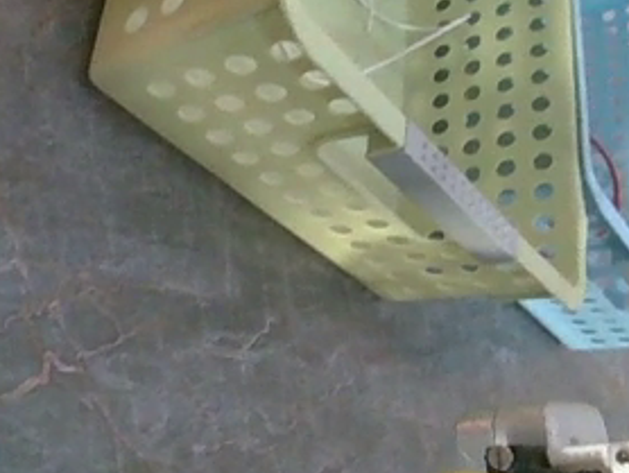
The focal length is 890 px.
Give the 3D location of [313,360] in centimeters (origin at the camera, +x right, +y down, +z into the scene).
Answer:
(-0.1, 4.8, 35.4)

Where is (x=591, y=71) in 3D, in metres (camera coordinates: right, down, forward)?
(0.192, -0.117, 0.662)

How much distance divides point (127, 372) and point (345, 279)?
0.136 m

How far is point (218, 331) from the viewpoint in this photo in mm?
309

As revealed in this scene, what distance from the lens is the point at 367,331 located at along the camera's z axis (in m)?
0.390

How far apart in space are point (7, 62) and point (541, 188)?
23.7 centimetres

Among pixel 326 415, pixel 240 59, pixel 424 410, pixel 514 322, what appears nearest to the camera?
pixel 240 59

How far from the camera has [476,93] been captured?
1.434 feet

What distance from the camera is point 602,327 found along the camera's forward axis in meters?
0.535

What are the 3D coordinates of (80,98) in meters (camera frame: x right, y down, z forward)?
(-0.074, -0.044, 0.272)

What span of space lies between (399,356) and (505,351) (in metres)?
0.117

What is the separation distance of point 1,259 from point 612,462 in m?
0.159

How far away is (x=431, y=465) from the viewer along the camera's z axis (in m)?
0.416

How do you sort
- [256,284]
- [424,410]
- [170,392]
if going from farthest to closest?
[424,410] → [256,284] → [170,392]

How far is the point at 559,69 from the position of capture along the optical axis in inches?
16.38

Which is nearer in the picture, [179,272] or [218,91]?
[218,91]

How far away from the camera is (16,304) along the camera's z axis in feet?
0.782

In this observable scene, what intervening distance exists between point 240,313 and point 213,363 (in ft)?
0.080

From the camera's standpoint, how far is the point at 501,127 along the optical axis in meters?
0.418

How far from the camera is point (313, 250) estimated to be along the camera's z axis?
0.368 metres

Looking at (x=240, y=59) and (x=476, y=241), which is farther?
(x=476, y=241)

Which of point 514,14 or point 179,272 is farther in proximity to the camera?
point 514,14

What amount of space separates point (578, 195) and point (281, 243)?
12.7 centimetres
